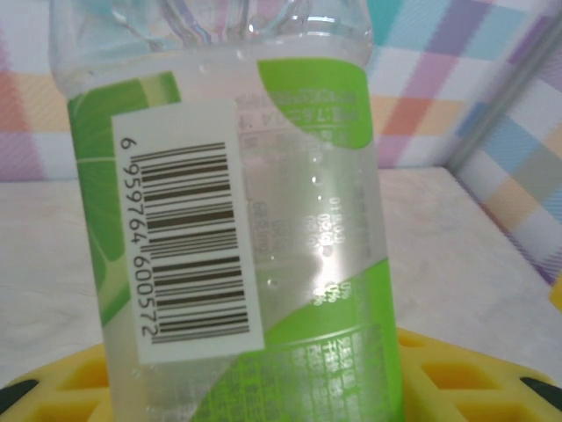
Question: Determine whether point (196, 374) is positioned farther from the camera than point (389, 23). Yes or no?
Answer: no

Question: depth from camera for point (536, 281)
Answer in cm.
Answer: 64.0 cm

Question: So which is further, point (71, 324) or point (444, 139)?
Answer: point (444, 139)

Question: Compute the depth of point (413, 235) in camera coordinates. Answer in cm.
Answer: 64.7 cm

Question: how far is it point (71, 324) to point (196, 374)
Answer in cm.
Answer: 42.6 cm

